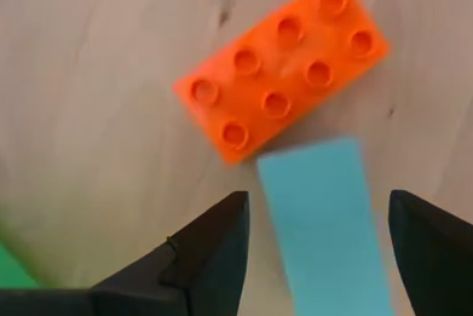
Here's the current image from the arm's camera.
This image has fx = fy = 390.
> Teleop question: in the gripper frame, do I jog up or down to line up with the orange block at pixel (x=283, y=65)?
Up.
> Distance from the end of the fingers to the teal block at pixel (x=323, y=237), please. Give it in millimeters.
20 mm.
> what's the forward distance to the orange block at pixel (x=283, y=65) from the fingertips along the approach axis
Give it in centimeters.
2.3 cm.
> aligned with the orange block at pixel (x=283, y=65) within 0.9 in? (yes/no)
No.
